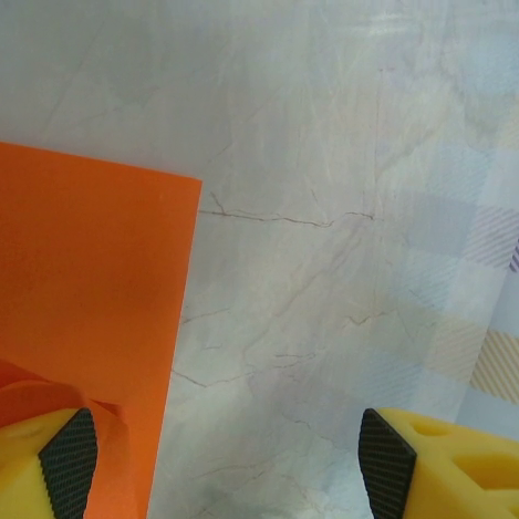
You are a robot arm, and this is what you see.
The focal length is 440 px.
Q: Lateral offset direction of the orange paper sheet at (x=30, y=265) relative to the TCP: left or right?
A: The orange paper sheet at (x=30, y=265)? left.
